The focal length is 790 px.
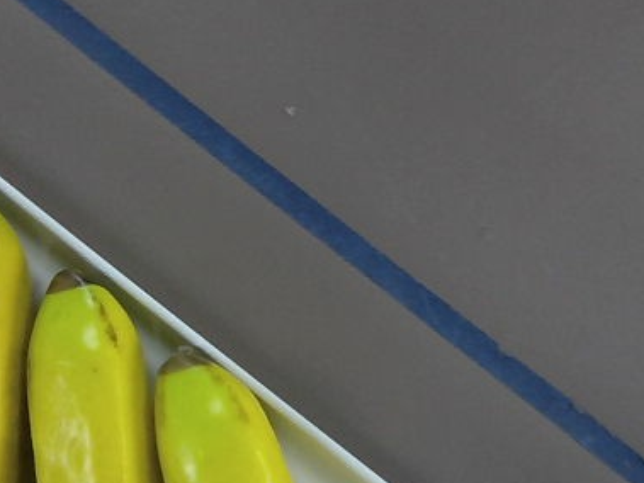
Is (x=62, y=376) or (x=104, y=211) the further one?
(x=104, y=211)

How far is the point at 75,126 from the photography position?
262 millimetres

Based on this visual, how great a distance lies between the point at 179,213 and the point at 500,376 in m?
0.120

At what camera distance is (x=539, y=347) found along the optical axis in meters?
0.269

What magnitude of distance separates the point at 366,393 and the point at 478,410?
0.124ft

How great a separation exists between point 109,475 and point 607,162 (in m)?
0.195

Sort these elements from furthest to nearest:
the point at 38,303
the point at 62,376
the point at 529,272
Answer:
the point at 529,272
the point at 38,303
the point at 62,376

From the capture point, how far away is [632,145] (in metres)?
0.284

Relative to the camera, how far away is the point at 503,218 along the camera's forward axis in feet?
0.900

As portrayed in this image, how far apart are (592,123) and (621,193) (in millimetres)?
27

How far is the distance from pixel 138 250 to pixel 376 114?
0.093 meters

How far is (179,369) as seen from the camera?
0.760 ft

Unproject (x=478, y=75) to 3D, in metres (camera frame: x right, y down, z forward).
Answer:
(0.055, -0.058, 0.281)

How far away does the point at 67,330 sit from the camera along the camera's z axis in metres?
0.224

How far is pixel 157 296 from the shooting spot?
0.258m

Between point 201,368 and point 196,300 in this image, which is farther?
point 196,300

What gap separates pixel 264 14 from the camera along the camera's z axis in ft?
0.904

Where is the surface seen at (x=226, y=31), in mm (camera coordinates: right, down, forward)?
(-33, -72, 273)

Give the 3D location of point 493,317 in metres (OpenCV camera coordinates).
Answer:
(0.058, 0.026, 0.269)

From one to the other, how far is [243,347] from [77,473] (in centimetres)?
6.7

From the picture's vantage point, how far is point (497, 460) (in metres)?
0.261

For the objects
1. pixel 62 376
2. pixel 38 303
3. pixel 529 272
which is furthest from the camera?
pixel 529 272
